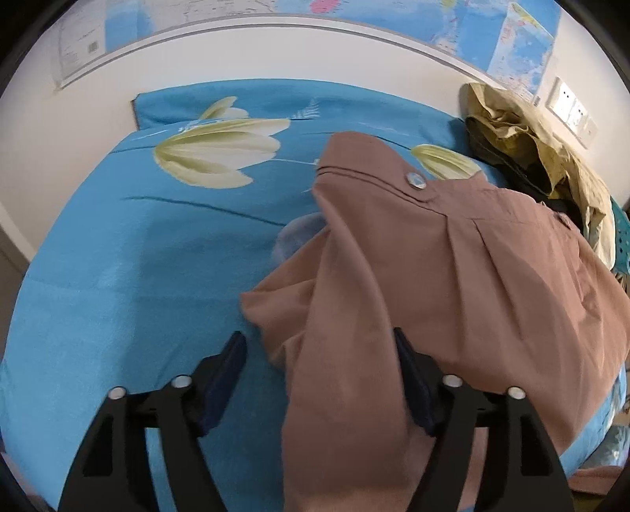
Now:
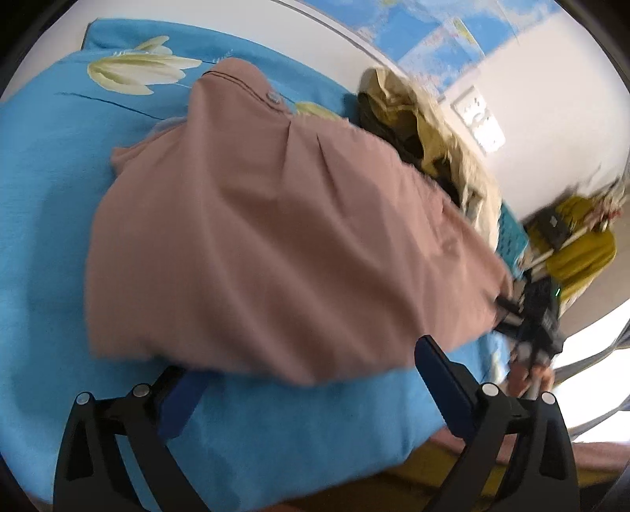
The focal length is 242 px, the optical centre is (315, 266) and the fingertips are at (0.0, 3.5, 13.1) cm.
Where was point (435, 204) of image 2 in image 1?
[573, 251]
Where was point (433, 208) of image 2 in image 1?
[572, 256]
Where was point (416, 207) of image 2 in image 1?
[562, 268]
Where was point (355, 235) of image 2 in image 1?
[532, 363]
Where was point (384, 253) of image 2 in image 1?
[555, 371]
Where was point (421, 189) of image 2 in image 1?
[560, 236]
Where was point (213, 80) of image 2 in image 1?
[339, 184]
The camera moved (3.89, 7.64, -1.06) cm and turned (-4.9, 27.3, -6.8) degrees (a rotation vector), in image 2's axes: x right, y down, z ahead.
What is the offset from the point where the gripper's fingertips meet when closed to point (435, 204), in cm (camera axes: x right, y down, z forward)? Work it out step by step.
Match in image 1: (573, 251)
Lens distortion: too large to triangulate
Depth by eye: about 29.5 cm
Right of the camera: about 16.5 cm
Down from the camera: about -8.4 cm
From the fingertips = (right, down, depth) - fingertips = (16.5, -8.4, 29.5) - (0.0, 3.5, 13.1) = (16.5, -11.9, 16.4) cm
If I closed now, would that point be between the fingertips? no
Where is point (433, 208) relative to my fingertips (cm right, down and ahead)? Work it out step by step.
Match in image 1: (572, 256)
Lens distortion: too large to triangulate
Depth by eye: about 28.8 cm
Right of the camera: about 15.7 cm
Down from the camera: about -7.7 cm
From the fingertips = (right, down, depth) - fingertips = (15.7, -7.7, 28.8) - (0.0, 3.5, 13.1) = (15.7, -11.2, 15.7) cm
If I closed now, would that point be between the fingertips? no
